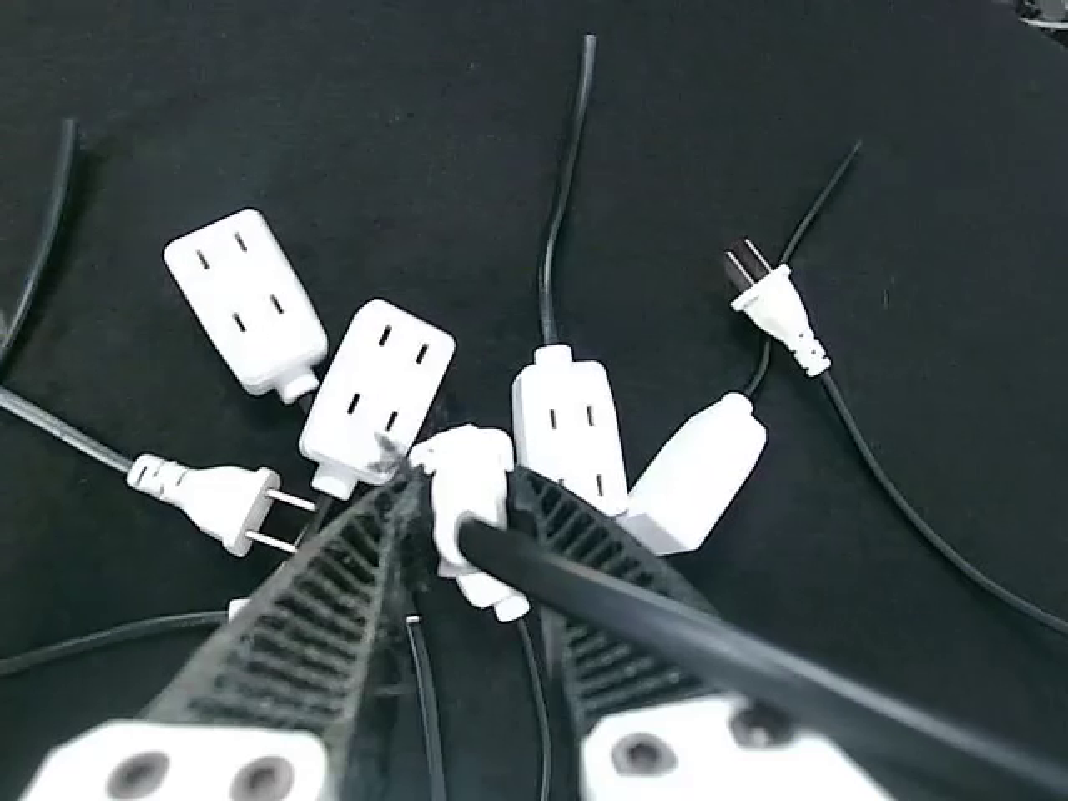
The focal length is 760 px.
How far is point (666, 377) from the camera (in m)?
0.261
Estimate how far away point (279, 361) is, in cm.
22.1
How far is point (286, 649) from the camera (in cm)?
8.9
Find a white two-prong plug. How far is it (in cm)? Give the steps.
Location: (227, 499)
Edge pixels: (200, 528), (240, 467)
Size in the image = sqrt((240 - 200)^2 + (528 - 467)^2) = 73 px
Physical size: about 2.0 cm
Depth = focal length * physical size / size in the image = 760 * 2.0 / 73 = 20.8 cm
